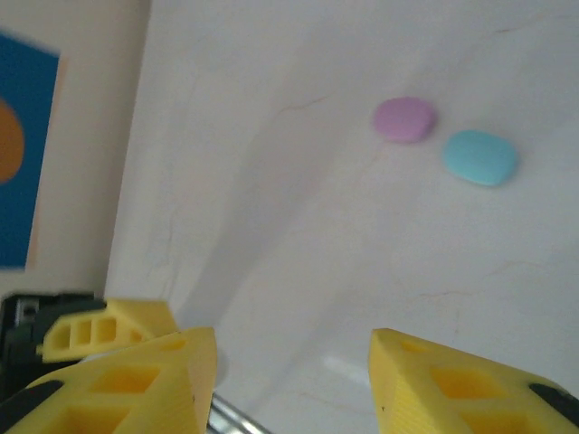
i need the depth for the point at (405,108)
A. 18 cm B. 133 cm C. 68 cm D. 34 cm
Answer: D. 34 cm
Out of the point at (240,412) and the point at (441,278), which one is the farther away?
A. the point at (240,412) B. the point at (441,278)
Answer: A. the point at (240,412)
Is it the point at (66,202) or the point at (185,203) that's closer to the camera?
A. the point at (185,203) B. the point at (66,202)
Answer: A. the point at (185,203)
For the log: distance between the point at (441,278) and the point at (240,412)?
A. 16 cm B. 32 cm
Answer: B. 32 cm
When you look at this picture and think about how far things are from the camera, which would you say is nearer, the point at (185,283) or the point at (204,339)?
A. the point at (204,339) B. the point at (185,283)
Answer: A. the point at (204,339)
